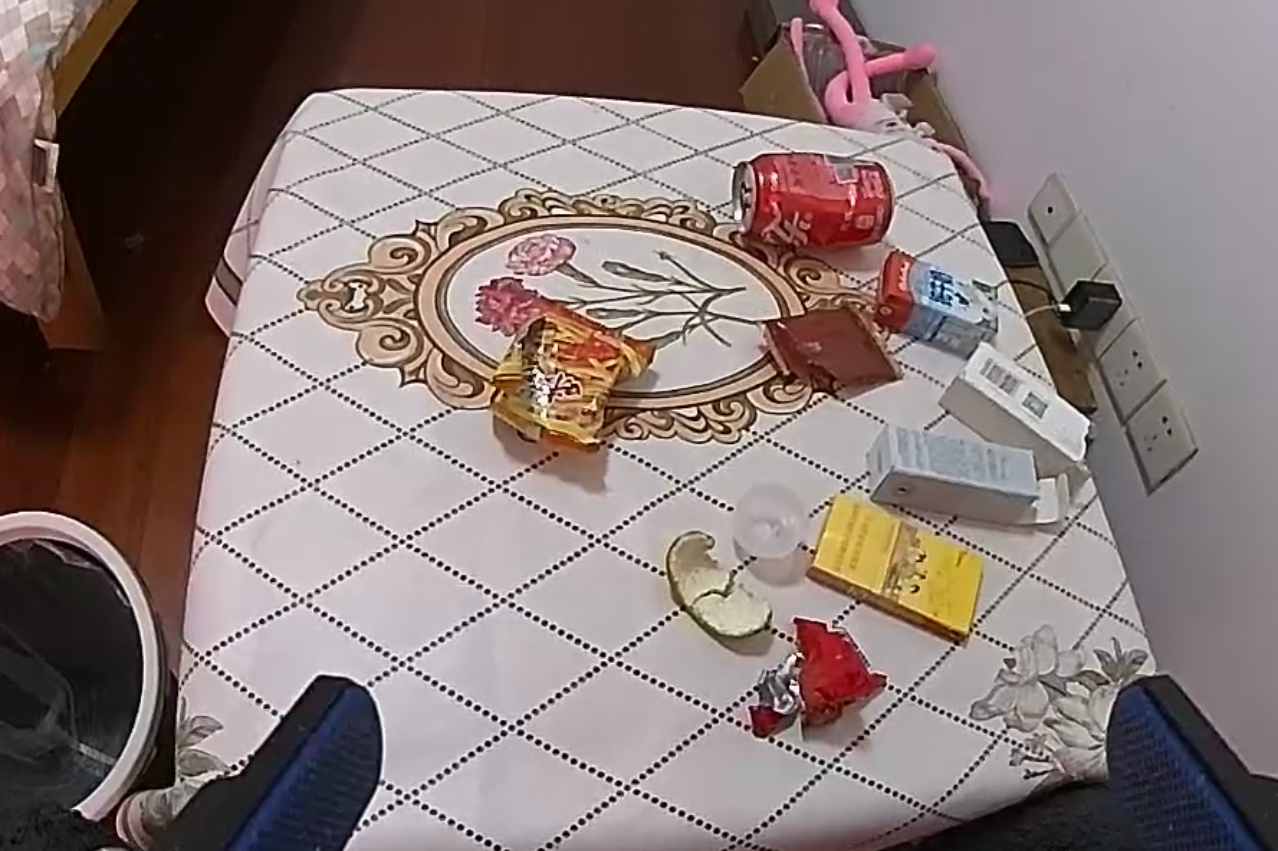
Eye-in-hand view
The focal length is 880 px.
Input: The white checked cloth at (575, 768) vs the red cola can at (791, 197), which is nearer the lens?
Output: the white checked cloth
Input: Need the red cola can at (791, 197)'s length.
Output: 11.4 cm
